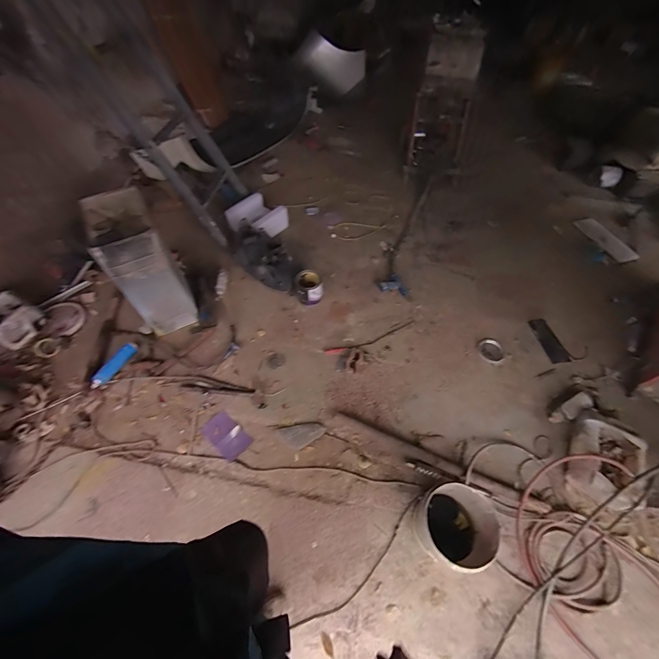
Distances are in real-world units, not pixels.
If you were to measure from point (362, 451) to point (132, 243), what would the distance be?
134.0 centimetres

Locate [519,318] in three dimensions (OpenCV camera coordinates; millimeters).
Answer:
(1094, -63, 1863)

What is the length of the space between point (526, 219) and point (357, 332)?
5.037ft

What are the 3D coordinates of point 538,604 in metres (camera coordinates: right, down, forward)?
(0.733, 0.966, 1.132)

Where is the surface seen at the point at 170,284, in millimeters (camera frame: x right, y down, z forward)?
(-792, -226, 1608)

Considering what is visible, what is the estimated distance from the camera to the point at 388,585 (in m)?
1.188

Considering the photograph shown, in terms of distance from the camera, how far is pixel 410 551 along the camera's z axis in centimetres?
124.4

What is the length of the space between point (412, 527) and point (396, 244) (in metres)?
1.645

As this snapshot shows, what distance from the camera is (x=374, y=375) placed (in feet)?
5.450

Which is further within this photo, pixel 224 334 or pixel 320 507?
pixel 224 334

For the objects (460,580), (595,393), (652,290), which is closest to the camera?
(460,580)

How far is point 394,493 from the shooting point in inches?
53.44

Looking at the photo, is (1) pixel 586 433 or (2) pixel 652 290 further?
(2) pixel 652 290

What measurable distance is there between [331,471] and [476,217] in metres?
1.976

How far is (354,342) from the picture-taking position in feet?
5.787

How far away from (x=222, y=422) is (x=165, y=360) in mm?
483

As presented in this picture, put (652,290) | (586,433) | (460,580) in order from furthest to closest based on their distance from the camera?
1. (652,290)
2. (586,433)
3. (460,580)

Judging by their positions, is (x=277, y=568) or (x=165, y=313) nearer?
(x=277, y=568)

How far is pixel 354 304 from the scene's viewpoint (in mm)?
1916

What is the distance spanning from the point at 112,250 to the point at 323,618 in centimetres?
162.1

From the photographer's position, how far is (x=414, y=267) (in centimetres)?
207.6

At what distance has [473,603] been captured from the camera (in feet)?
3.791

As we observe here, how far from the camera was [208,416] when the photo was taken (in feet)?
5.126
